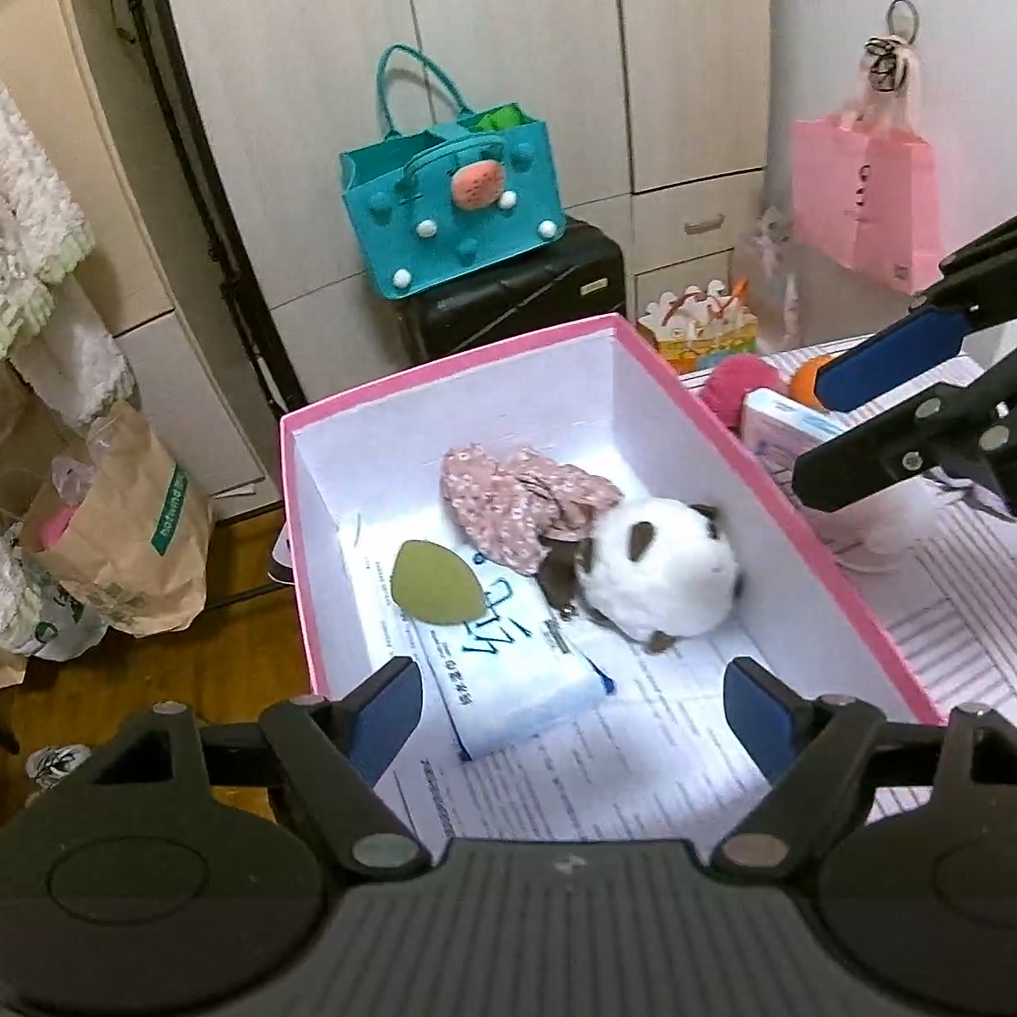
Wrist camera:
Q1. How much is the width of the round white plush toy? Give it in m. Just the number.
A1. 0.074

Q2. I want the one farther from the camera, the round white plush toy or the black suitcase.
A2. black suitcase

